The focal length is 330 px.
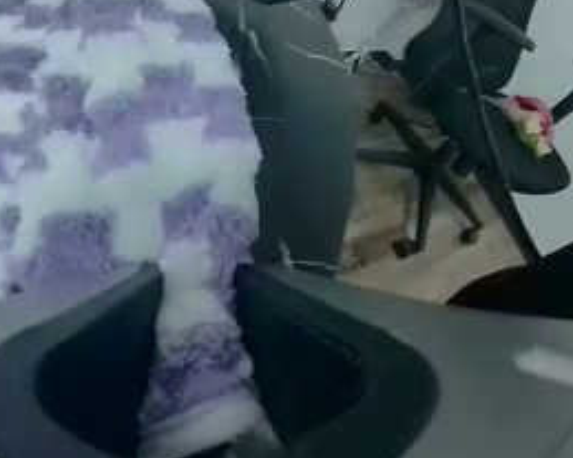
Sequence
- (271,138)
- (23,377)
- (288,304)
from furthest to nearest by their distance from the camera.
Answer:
(271,138) > (288,304) > (23,377)

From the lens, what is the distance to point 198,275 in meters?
0.115

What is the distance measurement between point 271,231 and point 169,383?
0.315ft

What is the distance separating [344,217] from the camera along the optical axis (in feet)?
0.727

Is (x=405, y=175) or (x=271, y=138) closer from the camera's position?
(x=271, y=138)

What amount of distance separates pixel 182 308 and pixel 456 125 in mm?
1147

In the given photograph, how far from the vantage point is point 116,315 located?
0.086 metres

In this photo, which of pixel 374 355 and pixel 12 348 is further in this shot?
pixel 374 355

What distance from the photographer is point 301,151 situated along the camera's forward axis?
225 mm

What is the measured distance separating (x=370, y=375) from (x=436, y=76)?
1.172m

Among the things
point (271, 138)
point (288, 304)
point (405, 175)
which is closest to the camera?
point (288, 304)

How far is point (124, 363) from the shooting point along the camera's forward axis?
0.095 m

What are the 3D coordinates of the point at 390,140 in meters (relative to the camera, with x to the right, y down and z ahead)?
(0.474, -0.369, 1.499)

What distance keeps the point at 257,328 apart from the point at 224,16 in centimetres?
24.9

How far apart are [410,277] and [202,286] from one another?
1.291 metres

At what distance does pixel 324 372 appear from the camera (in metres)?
0.092

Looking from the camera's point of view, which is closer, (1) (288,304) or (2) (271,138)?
(1) (288,304)

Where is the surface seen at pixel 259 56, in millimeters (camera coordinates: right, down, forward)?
(-16, -135, 243)

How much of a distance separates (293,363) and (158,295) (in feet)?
0.150

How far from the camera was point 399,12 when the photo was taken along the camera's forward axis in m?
1.396

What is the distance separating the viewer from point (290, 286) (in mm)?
103

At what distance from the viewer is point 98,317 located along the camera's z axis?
7.8cm

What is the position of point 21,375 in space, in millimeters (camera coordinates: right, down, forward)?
(-46, 32, 53)
